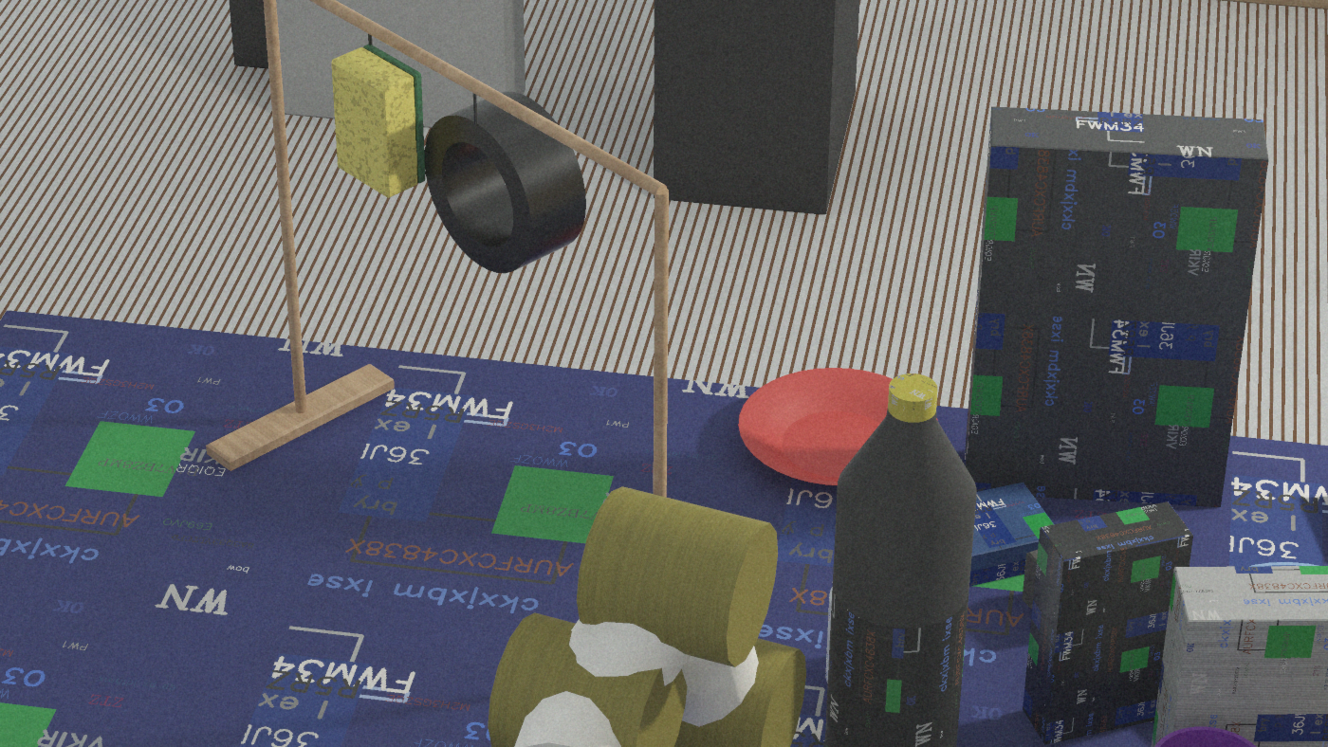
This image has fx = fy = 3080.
> Distance of the box located at <1101, 620> from camera < 4 m?
(A) Yes (B) No
A
> Are the camera and the bottle located at <900, 581> separated by more than 0.8 m?
(A) No (B) Yes
B
> Give me the depth of the sponge located at <378, 119>.
(A) 1.0 m (B) 2.1 m
B
> whats closer to the camera point <8, 285> or the plate located at <814, 420>
(A) point <8, 285> (B) the plate located at <814, 420>
B
> What is the depth value of point <717, 1>?
(A) 7.6 m (B) 5.3 m (C) 3.7 m
C
